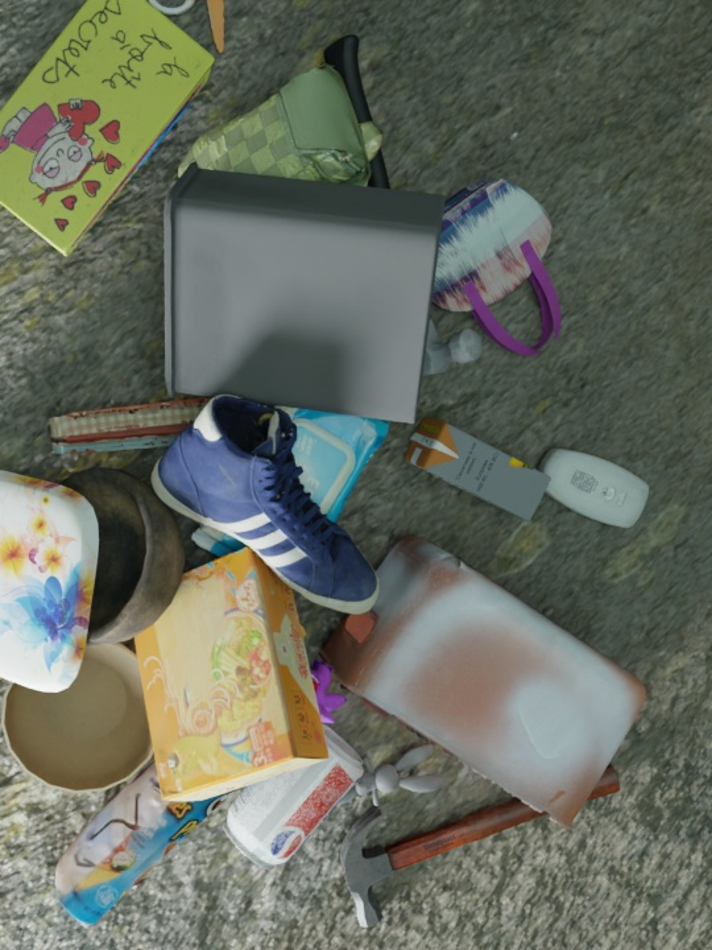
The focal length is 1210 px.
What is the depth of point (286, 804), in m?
1.146
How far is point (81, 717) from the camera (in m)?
1.136
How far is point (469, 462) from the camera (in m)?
1.150
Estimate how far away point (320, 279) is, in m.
0.988
